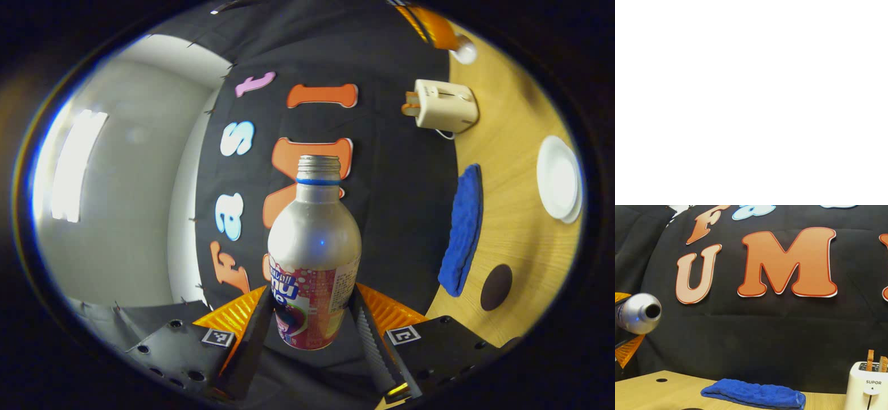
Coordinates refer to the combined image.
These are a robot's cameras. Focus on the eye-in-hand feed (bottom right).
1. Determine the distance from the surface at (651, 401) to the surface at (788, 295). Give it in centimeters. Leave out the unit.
67.6
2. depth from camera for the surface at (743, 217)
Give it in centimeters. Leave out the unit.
83.8
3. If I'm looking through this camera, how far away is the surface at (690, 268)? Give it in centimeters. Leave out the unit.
92.2
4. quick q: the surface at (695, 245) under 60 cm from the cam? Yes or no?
No
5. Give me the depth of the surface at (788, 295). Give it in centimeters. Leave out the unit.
64.7
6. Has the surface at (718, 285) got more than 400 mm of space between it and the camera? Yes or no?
Yes
